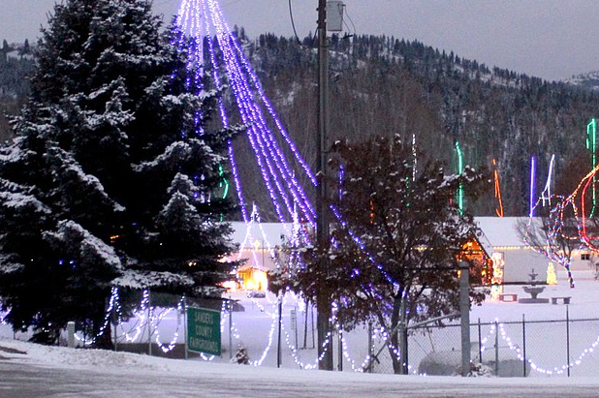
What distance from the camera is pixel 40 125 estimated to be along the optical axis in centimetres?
3258

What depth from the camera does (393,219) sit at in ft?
88.8

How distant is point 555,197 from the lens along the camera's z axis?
7481cm

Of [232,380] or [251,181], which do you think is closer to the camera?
[232,380]

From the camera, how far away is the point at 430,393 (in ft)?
61.9

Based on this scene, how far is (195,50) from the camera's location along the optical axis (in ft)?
113

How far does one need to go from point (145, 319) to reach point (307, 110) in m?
44.2

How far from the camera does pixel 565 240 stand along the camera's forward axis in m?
70.8

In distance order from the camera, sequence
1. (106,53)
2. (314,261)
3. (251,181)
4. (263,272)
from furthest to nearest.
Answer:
(251,181) > (263,272) > (106,53) > (314,261)

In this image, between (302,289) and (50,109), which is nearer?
(302,289)

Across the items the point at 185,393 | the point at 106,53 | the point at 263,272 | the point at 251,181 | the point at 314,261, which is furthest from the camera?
the point at 251,181

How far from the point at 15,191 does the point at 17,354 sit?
6780 millimetres

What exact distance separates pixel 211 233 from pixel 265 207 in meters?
48.2

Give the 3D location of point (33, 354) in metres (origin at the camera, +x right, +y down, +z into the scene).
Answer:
(-7.03, 4.14, 27.81)

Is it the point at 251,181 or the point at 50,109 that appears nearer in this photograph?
the point at 50,109

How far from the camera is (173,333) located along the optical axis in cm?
3835

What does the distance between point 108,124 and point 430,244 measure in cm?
1056

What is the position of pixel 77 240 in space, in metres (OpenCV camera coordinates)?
(-6.40, 1.21, 30.26)

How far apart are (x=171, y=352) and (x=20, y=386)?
1162cm

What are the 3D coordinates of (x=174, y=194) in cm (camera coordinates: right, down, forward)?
(-361, -14, 3041)

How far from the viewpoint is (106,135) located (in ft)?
103

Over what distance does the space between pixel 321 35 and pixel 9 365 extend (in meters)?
11.1

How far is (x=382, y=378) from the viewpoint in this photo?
72.5 ft
